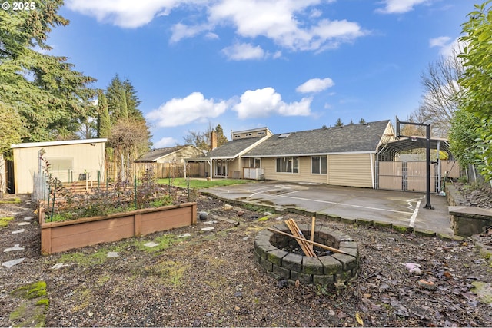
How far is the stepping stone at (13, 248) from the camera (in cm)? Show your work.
Edge pixels: (3, 250), (24, 247)
Real span ≈ 39.1 cm
Span in pixels = √((24 - 3)² + (250 - 247)²) = 21 px
Focal length ≈ 210 px
Distance from the camera = focal length × real span / span in pixels = 210 × 39.1 / 21 = 391.0 cm
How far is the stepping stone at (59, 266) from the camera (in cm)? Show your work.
Edge pixels: (50, 269), (67, 264)
Real span ≈ 27.1 cm
Span in pixels = √((67 - 50)² + (269 - 264)²) = 18 px
Distance from the camera = focal length × real span / span in pixels = 210 × 27.1 / 18 = 316.2 cm
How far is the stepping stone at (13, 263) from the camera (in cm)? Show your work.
Edge pixels: (1, 266), (24, 259)
Real span ≈ 37.0 cm
Span in pixels = √((24 - 1)² + (266 - 259)²) = 24 px
Distance from the camera = focal length × real span / span in pixels = 210 × 37.0 / 24 = 323.8 cm
